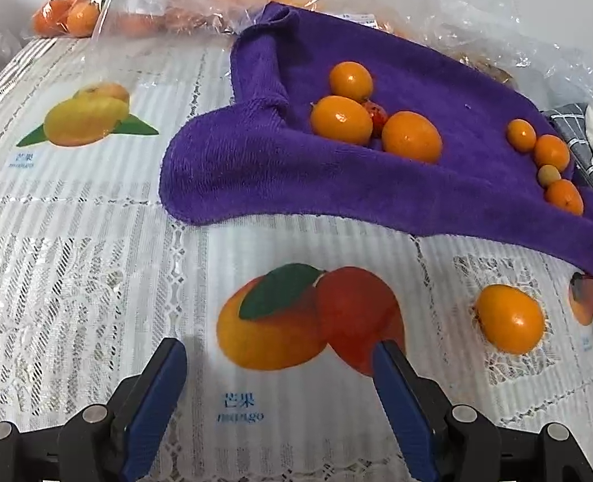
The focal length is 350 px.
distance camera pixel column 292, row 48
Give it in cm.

25.2 centimeters

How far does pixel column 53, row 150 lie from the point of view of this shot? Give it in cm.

15.4 centimeters

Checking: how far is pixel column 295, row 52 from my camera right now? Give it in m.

0.255 meters

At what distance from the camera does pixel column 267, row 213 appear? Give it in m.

0.165 meters

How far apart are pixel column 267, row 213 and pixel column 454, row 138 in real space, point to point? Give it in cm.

18.5 centimeters

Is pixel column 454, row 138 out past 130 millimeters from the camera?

yes

